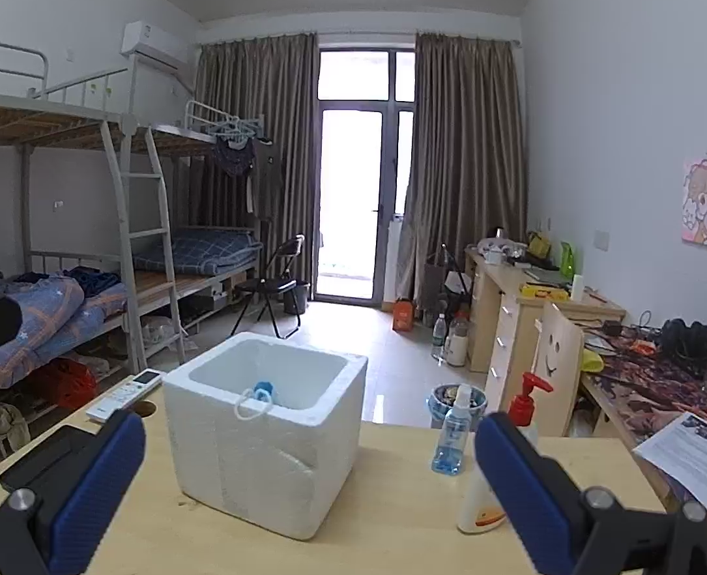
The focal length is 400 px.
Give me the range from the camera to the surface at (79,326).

1.47 meters

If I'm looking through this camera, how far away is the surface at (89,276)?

1.75 meters

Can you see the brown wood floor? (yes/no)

no

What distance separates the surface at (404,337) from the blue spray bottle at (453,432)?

2.77 meters

